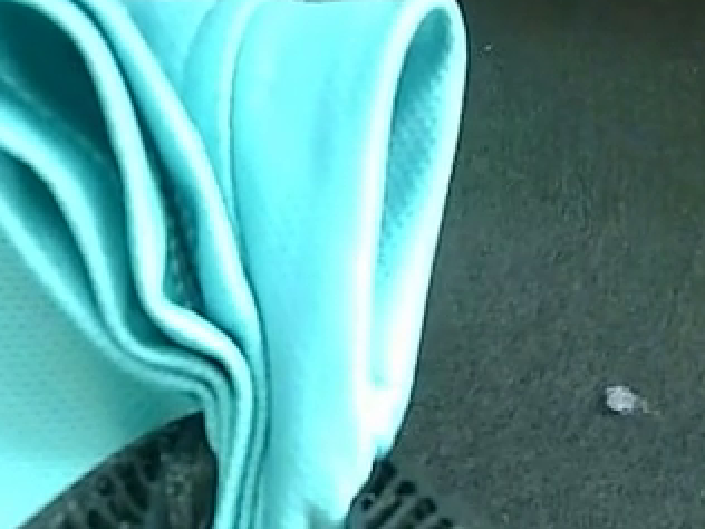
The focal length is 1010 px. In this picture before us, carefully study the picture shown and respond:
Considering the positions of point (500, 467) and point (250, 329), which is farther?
point (500, 467)

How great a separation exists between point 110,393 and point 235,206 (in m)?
0.036

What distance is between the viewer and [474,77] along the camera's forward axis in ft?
0.745

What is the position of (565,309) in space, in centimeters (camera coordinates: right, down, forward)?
(4.6, 1.0, 22.5)

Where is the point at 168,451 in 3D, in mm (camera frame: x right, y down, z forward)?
(-22, 23, 122)

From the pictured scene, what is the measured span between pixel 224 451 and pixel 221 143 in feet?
0.127

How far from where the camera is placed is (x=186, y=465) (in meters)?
0.121

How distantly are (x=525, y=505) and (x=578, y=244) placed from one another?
5.9 centimetres

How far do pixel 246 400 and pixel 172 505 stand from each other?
0.016m

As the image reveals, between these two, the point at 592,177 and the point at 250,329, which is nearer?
the point at 250,329

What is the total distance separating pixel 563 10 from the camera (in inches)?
9.43

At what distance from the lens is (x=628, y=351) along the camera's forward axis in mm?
229

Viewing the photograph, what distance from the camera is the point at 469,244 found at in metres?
0.219

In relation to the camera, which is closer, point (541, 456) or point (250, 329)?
point (250, 329)

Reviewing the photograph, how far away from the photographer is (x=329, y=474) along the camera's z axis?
0.117 metres

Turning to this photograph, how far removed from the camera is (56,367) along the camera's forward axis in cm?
14.3

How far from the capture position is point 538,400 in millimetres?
218

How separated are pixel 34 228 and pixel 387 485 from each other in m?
0.057

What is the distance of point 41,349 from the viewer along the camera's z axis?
143 mm

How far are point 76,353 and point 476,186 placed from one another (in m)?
0.108

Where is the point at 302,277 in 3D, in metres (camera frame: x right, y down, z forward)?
(-0.006, 0.002, 0.122)
